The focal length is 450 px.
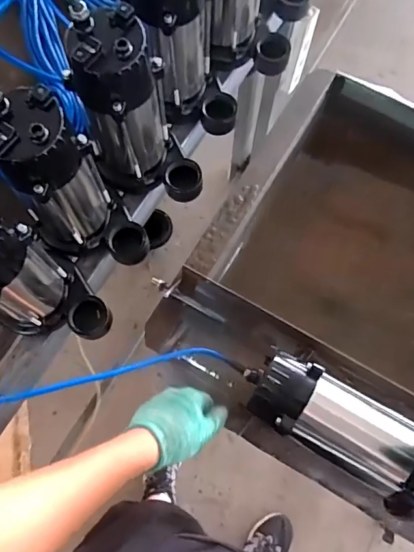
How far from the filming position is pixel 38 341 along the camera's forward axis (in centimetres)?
62.1

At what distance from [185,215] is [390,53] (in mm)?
1161

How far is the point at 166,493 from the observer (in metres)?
1.202

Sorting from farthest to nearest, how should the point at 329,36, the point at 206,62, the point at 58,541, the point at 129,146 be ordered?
1. the point at 329,36
2. the point at 206,62
3. the point at 129,146
4. the point at 58,541

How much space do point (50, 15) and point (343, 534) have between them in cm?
141.4

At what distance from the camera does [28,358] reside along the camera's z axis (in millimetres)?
612

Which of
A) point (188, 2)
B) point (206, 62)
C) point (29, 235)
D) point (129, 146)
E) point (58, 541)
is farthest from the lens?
point (206, 62)

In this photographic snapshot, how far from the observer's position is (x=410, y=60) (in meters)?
1.879

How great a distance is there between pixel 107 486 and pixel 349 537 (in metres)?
1.117

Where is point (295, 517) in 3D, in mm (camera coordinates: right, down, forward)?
(259, 705, 1272)

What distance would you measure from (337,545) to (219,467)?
396 mm

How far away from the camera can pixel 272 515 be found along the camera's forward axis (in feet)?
4.168

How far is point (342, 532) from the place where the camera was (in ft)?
4.104

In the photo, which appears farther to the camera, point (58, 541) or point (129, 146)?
point (129, 146)

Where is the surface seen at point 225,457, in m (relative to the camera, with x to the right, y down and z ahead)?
(0.057, 0.569, 1.368)

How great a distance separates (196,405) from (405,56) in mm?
1904

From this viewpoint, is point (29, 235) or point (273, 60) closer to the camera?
point (29, 235)

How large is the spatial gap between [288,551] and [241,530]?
14.3 centimetres

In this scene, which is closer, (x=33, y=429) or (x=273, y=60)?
(x=273, y=60)

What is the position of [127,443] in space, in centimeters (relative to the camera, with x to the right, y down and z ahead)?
(-8.1, 17.0, 44.1)

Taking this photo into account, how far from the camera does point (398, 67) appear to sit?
1.937m

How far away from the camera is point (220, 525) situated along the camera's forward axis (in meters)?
1.285

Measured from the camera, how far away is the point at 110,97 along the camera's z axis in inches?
20.51
